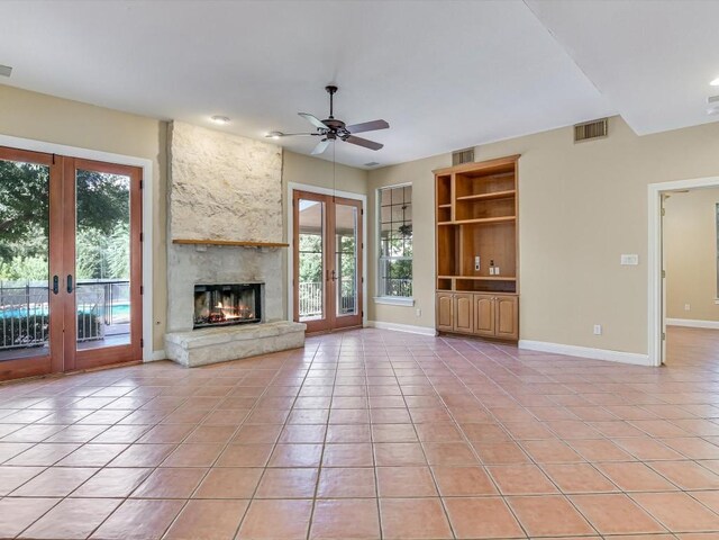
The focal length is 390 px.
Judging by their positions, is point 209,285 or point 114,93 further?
point 209,285

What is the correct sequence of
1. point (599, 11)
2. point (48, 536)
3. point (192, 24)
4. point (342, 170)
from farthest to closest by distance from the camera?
point (342, 170)
point (192, 24)
point (599, 11)
point (48, 536)

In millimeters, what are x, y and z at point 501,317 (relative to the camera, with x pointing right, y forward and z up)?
(2220, 6164, -746)

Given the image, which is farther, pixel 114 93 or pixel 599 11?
pixel 114 93

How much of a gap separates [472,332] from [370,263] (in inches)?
102

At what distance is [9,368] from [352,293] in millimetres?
5189

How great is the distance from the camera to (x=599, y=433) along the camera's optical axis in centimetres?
293

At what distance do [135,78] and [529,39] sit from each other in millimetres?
3820

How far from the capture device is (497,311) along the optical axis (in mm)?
6219

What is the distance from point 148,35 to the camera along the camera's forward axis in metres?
3.29

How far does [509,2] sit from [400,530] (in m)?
3.41

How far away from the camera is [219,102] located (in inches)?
186

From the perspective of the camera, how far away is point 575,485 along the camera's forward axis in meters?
2.25

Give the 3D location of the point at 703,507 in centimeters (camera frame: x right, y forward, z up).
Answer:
(178, 204, -123)

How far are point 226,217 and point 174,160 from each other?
1.01 meters

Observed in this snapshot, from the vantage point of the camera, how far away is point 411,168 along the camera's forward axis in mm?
7488

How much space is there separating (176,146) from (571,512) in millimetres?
5651

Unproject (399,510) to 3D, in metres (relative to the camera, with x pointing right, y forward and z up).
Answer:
(0.21, 2.03, -1.24)

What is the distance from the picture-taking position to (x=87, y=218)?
4785 millimetres

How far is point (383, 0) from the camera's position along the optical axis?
112 inches

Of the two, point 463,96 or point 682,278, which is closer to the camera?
point 463,96

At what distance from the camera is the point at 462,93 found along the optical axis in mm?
4457

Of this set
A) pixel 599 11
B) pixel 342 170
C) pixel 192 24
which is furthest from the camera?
pixel 342 170
